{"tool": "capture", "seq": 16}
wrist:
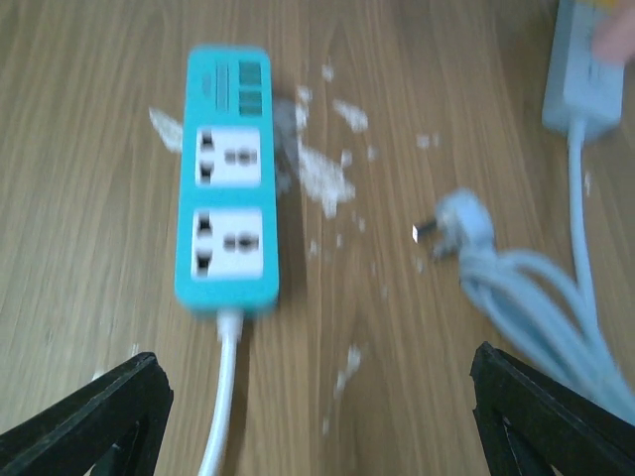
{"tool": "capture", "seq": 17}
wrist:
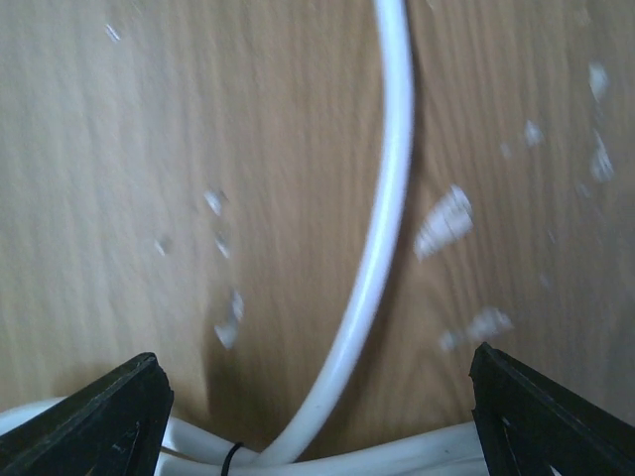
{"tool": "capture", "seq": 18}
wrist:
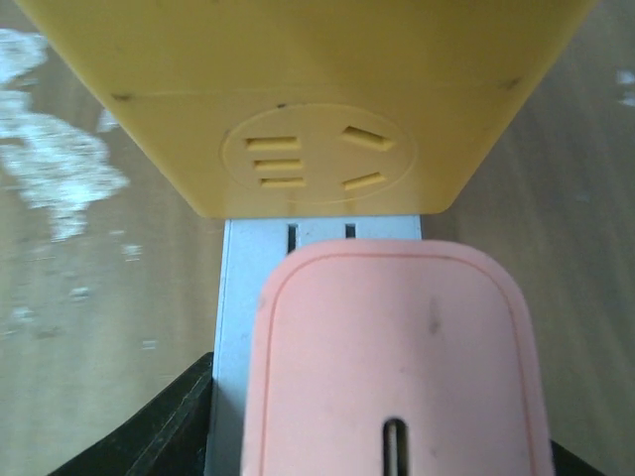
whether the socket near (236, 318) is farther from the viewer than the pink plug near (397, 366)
yes
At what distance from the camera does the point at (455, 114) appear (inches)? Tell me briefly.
I'd estimate 2 in.
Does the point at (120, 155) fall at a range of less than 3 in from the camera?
no
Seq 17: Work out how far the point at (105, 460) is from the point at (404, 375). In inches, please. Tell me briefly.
Somewhere around 3 in.
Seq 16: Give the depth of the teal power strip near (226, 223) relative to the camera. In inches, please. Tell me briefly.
The depth is 8 in.
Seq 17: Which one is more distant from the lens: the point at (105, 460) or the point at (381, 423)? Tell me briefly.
The point at (381, 423), it's more distant.
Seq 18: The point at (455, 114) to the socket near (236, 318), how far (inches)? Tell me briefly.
They're about 2 in apart.
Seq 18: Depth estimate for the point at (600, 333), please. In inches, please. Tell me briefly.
About 4 in.
